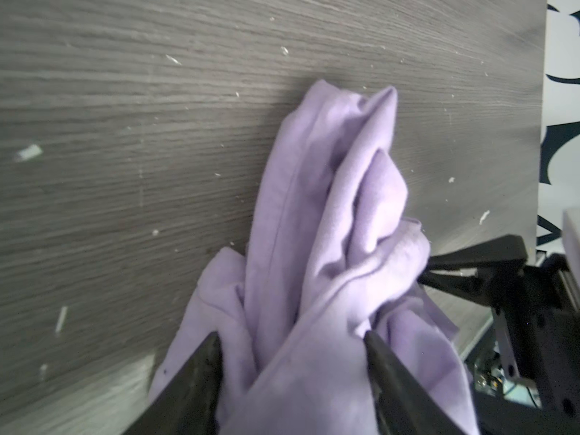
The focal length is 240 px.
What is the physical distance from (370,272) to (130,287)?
0.102m

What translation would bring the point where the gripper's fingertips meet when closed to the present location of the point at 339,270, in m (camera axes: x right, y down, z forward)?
(0.022, -0.027, 0.006)

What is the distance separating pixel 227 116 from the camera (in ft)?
0.387

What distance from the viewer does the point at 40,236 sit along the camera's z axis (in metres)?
0.086

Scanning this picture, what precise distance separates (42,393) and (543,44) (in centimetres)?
74.1

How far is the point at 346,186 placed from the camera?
104 mm

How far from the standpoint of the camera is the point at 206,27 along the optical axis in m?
0.108

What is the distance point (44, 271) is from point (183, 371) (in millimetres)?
63

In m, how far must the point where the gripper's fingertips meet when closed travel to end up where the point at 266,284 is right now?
0.024

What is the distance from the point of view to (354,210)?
0.108 m

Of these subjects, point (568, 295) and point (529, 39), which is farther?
point (529, 39)

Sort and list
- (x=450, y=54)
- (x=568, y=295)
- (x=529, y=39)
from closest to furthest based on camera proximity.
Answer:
(x=568, y=295) → (x=450, y=54) → (x=529, y=39)

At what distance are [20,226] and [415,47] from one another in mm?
269

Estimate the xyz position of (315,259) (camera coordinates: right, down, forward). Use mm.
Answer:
(11, 15, 98)

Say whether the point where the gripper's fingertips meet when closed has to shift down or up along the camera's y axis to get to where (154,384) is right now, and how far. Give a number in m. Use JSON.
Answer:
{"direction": "down", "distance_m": 0.021}

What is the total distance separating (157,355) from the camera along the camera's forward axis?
0.112 metres

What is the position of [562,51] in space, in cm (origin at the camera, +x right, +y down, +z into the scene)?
(53.2, -30.3, 46.1)

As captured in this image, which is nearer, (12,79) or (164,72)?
(12,79)

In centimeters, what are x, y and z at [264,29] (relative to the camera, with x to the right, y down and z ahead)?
(-1.3, -9.2, 12.4)

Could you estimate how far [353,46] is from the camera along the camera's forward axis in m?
0.161

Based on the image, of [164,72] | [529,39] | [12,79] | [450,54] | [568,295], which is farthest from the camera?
[529,39]

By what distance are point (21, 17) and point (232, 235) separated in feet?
0.340

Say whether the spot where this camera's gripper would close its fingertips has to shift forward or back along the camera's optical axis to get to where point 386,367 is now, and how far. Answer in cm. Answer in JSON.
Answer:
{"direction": "back", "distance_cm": 2.3}

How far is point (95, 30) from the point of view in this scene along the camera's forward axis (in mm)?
88

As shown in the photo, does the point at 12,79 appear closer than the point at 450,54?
Yes

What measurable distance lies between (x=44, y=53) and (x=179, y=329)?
4.28 inches

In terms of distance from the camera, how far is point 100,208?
3.71 inches
